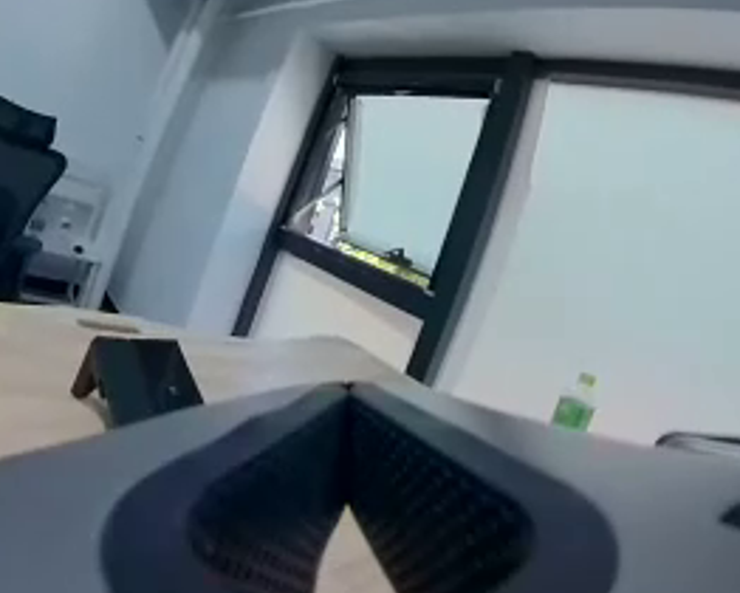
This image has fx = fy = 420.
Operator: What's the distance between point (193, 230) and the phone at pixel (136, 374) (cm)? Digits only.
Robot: 146.8
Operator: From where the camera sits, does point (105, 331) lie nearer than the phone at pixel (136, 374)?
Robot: No
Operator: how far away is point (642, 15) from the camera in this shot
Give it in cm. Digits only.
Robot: 78.7
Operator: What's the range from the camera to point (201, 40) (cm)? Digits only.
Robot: 175.0
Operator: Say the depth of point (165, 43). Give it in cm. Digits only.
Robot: 200.0
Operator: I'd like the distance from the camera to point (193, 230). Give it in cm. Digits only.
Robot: 177.5
